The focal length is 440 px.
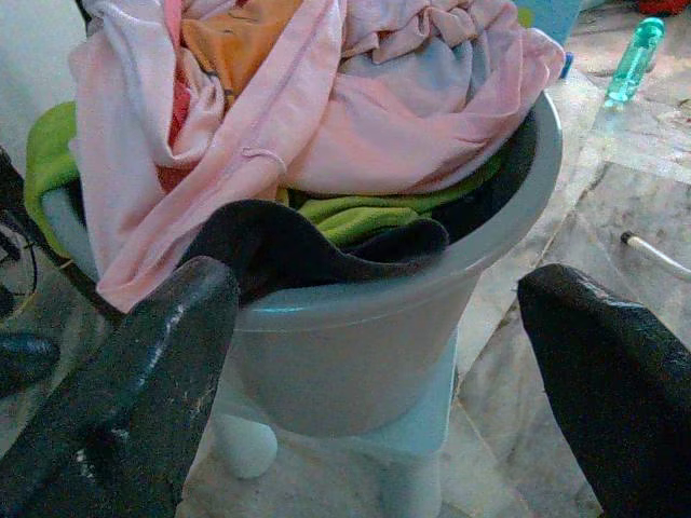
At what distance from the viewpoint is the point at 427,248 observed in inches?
6.81

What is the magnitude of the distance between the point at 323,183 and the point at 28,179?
174 millimetres

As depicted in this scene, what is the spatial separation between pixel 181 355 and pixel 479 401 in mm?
720

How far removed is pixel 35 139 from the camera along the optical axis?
24.7cm

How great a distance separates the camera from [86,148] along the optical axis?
0.19m

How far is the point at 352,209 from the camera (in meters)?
0.21

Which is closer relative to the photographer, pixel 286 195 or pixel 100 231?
pixel 100 231

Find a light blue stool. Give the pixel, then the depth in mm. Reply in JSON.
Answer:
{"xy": [428, 432], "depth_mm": 418}

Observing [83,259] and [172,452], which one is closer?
[172,452]

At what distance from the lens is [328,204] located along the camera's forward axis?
21.5cm

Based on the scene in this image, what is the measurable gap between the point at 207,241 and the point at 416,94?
167mm

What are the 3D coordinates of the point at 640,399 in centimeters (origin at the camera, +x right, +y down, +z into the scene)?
(4.4, 2.2, 6.5)

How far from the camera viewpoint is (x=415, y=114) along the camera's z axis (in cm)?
24.6

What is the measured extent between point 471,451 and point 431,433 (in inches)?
11.72

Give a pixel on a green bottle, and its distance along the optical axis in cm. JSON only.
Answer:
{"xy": [633, 60], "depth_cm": 112.2}

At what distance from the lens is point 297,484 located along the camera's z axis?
2.104 ft

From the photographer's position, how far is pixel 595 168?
1036mm

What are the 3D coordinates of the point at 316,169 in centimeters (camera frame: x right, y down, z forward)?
(-1.5, -4.2, 21.2)

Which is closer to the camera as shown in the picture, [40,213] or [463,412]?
[40,213]
